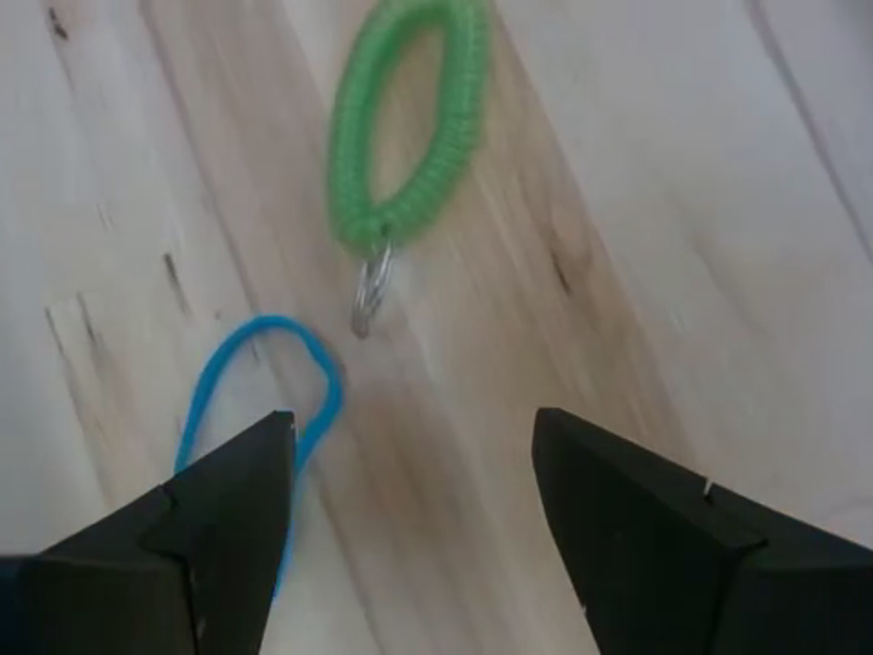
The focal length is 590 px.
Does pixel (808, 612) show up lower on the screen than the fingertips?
yes
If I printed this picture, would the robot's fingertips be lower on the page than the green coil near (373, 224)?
yes
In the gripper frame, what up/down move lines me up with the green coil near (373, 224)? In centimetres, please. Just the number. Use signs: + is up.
3.3
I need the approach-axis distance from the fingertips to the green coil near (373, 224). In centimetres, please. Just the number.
3.6
